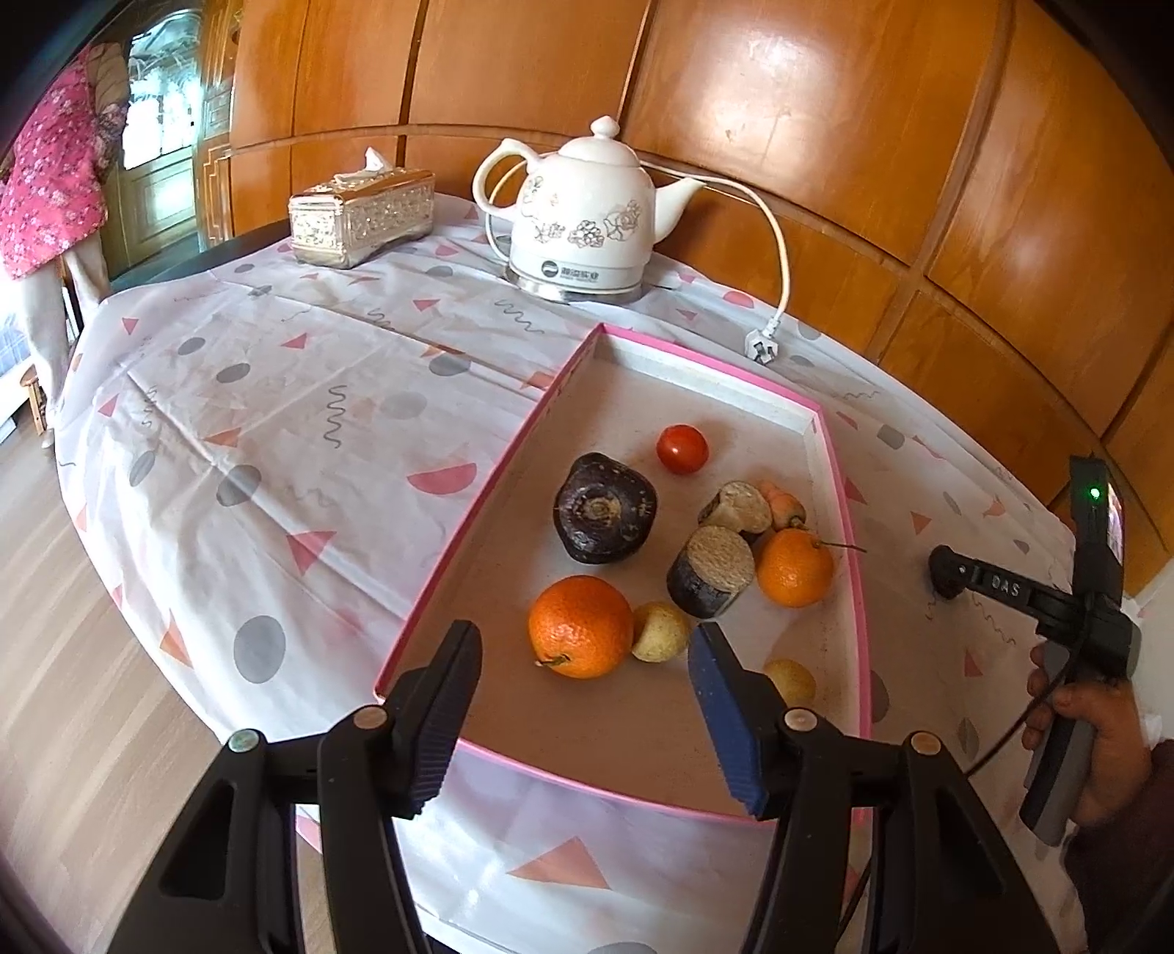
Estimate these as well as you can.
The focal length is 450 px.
In reality, the large orange seen at (580, 621) is 37 mm wide.
